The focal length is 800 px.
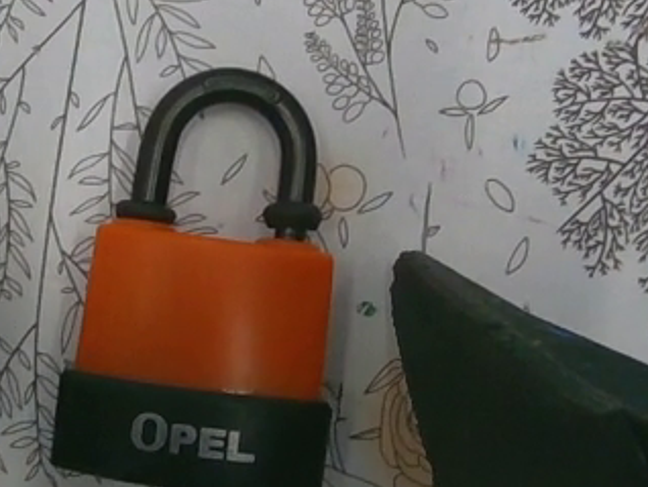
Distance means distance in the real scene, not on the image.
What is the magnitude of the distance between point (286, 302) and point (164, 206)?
0.088ft

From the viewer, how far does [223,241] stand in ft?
0.44

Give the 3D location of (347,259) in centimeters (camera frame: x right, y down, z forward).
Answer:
(0.4, 0.3, 15.7)

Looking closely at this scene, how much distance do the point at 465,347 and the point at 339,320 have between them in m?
0.04

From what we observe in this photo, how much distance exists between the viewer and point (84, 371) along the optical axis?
0.424 ft

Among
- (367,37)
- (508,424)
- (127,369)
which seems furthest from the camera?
(367,37)

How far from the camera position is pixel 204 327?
5.12 inches

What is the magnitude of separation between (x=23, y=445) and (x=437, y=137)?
0.10m

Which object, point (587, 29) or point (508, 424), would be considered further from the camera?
point (587, 29)

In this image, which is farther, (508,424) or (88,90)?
(88,90)

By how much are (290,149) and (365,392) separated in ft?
0.16

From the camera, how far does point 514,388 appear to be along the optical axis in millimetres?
103

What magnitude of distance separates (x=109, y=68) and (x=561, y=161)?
89mm

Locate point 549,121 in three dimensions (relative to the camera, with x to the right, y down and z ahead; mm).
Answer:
(43, -24, 162)

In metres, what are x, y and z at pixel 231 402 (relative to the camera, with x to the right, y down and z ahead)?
(-0.015, 0.025, 0.130)

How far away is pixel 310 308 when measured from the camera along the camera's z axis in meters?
0.14

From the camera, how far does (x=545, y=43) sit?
6.34 inches

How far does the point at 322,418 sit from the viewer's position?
0.14 m

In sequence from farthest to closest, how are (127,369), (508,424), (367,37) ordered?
(367,37), (127,369), (508,424)

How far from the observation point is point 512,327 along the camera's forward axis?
0.11 m

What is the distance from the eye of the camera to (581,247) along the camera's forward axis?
165mm

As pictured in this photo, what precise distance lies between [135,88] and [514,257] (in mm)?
80
